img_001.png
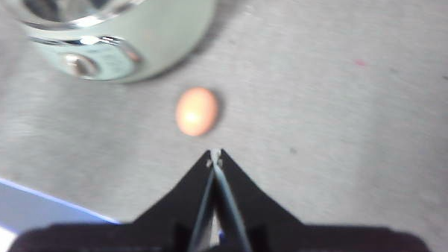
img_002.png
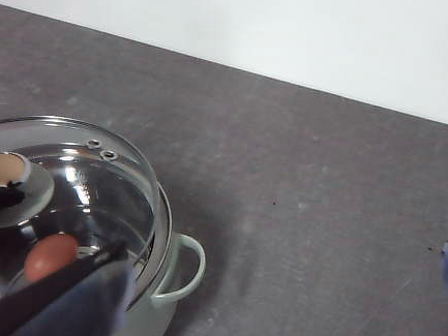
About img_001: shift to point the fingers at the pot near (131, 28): left by 3 in, up by 0 in
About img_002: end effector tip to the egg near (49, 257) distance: 14 in
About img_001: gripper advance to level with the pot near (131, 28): 9 in
